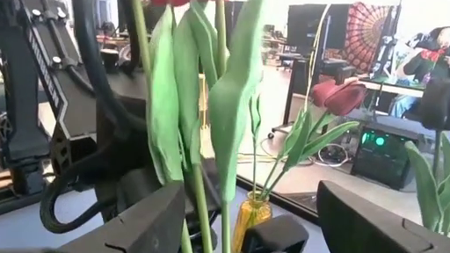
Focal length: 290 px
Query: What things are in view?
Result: Flowers, leaves, a vase, a black office chair, a dark box, a patterned wall hanging
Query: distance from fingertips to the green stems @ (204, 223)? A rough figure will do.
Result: I estimate 4 centimeters.
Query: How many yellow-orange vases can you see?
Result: There is one yellow-orange vase.
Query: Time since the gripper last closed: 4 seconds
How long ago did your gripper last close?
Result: My gripper last closed 4 seconds ago.
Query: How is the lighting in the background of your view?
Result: Bright, somewhat washed out
